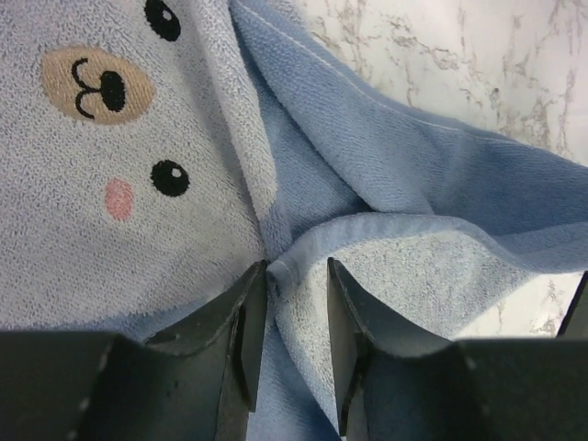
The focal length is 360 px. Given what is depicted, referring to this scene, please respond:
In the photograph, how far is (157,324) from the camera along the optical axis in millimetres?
135

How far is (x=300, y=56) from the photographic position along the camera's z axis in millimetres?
139

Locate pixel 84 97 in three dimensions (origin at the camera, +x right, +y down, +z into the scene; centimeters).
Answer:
(-7.0, -4.0, 11.5)

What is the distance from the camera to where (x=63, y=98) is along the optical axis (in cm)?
11.3

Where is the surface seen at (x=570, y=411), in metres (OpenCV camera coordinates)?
(0.023, 0.016, 0.031)

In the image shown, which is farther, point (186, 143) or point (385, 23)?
point (385, 23)

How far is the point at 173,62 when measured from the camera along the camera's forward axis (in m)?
0.126

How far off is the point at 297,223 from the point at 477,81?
14.9 centimetres

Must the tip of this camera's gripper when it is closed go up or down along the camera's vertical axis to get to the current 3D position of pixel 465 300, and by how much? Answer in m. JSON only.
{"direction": "down", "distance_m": 0.027}

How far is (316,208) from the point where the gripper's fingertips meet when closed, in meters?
0.031

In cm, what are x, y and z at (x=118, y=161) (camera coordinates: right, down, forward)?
(-6.2, -2.1, 12.3)

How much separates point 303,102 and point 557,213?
0.149 metres

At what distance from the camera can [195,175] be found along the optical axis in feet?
0.443

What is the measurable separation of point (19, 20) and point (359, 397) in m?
0.136

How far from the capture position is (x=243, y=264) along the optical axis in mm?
149

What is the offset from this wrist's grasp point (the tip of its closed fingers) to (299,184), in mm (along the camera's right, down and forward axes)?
(2, -35, 11)

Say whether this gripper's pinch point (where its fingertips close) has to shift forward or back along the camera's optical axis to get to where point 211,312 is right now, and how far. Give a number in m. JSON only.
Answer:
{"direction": "back", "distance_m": 0.059}

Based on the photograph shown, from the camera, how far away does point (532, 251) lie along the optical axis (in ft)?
0.585

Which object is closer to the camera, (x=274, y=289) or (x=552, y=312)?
(x=274, y=289)

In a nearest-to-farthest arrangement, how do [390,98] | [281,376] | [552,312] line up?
[281,376], [390,98], [552,312]

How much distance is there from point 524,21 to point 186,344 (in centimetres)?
27.8

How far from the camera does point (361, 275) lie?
0.183 meters

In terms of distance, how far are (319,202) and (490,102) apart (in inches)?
5.65

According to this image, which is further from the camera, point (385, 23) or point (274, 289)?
point (385, 23)

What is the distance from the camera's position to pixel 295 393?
166 millimetres

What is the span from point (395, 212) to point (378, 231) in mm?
15

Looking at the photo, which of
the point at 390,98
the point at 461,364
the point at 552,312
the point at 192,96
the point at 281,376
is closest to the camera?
the point at 461,364
